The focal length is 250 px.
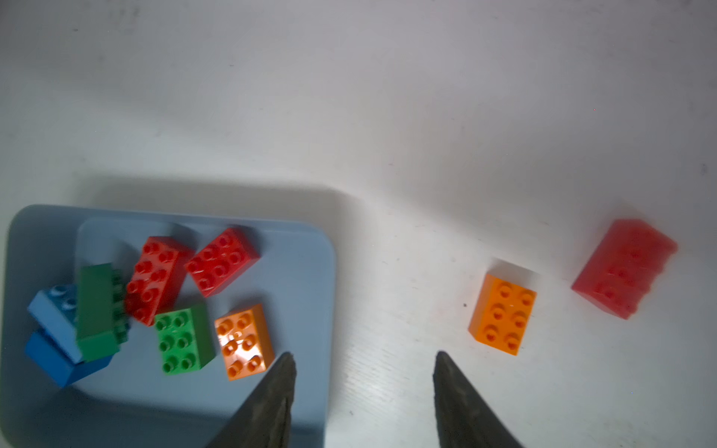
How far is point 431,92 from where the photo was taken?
0.21 m

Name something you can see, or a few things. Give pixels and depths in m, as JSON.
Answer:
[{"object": "orange brick", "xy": [503, 314], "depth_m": 0.187}, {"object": "tray", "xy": [299, 271], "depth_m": 0.221}, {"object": "red brick", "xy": [624, 267], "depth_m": 0.183}]

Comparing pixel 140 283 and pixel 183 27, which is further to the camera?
pixel 183 27

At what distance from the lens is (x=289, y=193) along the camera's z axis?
223mm

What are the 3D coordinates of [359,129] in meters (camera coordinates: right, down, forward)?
(0.000, -0.075, 0.219)

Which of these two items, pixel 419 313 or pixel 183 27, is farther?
pixel 183 27

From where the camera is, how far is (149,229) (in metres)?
0.23

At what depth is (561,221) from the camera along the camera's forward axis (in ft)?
0.67

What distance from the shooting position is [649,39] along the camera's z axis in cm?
20.3

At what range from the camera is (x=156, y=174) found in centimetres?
23.1

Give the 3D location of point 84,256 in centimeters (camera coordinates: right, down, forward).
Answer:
(-25.8, 2.9, 23.4)

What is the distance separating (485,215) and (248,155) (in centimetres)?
21.1

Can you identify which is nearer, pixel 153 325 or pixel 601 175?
pixel 601 175

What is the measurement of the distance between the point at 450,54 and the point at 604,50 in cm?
12.4

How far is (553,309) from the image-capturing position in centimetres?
20.5

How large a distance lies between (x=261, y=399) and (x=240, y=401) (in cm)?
19.7

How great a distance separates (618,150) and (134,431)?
1.516 feet

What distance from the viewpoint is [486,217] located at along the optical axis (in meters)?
0.21
